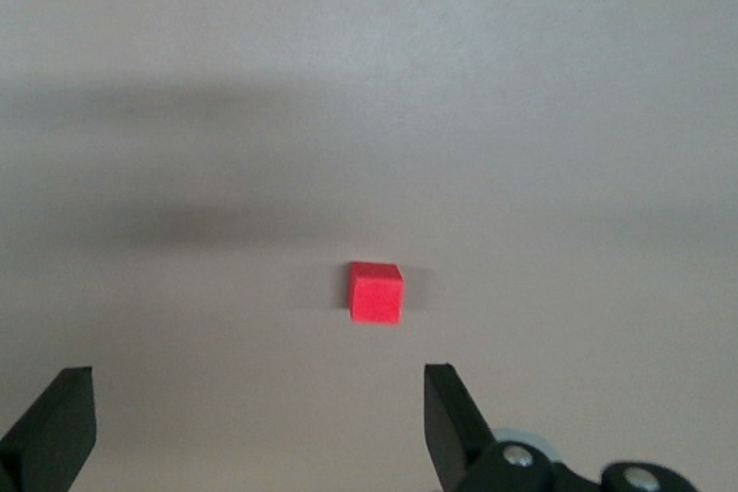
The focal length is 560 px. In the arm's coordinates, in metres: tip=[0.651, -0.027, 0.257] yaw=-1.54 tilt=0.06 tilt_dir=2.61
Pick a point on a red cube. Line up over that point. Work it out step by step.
Red cube: at (375, 286)
Spot straight below the gripper: (290, 190)
Gap right in the image ~ 0.061 m
Gap up in the image ~ -0.066 m
Image right, in the arm's axes = (cos(yaw), sin(yaw)) = (cos(-1.54), sin(-1.54)) = (0.031, -1.000)
Image up, in the arm's axes = (-sin(yaw), cos(yaw)) = (1.000, 0.031)
Move = gap right * image right + gap up * image up = 0.061 * (0.031, -1.000) + (-0.066) * (1.000, 0.031) = (-0.064, -0.063) m
Goal = tip + move = (0.651, -0.027) + (-0.064, -0.063) = (0.587, -0.090) m
Distance to move = sqrt((-0.064)**2 + (-0.063)**2) = 0.090 m
Lined up to begin with (within 0.02 m)? 0.090 >= 0.02, so no
